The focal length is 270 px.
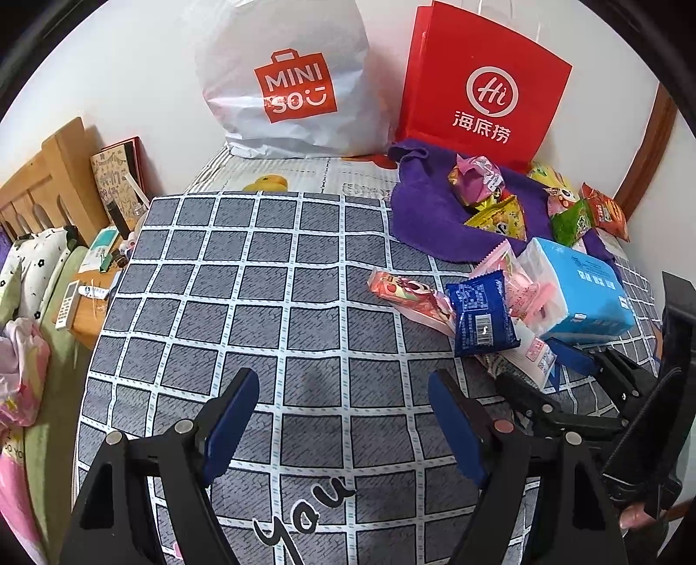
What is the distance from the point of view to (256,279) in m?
0.208

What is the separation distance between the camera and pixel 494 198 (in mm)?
254

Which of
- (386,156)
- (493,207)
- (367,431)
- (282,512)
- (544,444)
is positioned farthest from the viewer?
(386,156)

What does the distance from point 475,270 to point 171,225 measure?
29.5cm

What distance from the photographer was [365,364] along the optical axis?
17.7 centimetres

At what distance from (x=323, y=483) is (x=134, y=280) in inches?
9.02

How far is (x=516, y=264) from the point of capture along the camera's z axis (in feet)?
0.631

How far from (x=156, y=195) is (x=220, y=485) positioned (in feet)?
2.311

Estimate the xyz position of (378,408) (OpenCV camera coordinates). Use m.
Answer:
(0.022, 0.068, 0.161)

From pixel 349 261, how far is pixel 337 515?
7.43 inches

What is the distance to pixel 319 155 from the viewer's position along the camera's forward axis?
1.117 feet

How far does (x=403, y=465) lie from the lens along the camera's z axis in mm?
136

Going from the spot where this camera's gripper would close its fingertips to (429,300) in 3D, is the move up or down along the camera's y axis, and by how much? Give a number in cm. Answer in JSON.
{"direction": "up", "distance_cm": 3.6}

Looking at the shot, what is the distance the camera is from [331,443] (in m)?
0.144

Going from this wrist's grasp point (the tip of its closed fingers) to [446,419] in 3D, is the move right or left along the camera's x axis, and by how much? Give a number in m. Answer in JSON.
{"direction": "right", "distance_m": 0.039}

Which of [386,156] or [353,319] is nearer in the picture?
[353,319]

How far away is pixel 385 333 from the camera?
19.3 centimetres

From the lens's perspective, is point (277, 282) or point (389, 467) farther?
point (277, 282)

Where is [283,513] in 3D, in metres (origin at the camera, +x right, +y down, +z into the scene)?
(-0.034, 0.121, 0.115)

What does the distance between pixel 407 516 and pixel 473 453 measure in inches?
3.91

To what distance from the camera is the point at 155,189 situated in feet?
1.700

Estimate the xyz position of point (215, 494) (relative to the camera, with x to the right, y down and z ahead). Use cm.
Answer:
(-7.6, 11.4, 11.4)

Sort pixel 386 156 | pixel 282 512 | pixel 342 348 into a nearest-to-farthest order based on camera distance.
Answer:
pixel 282 512 < pixel 342 348 < pixel 386 156

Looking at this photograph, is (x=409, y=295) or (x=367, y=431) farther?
(x=409, y=295)

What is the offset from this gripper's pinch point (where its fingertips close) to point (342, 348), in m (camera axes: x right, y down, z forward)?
(0.000, -0.003, 0.050)

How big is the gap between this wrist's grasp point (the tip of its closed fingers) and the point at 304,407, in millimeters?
47

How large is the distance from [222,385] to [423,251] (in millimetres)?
202
